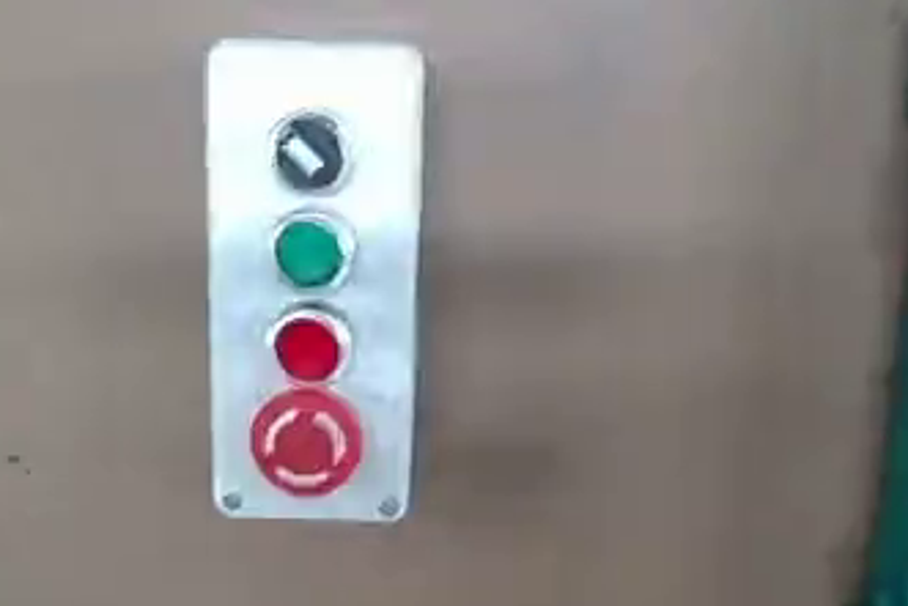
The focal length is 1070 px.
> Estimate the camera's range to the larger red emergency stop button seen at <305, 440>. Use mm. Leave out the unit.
367
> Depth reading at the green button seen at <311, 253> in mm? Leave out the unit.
357
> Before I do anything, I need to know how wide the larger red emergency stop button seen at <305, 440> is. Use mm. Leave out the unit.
38
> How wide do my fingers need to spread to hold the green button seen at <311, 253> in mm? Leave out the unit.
23
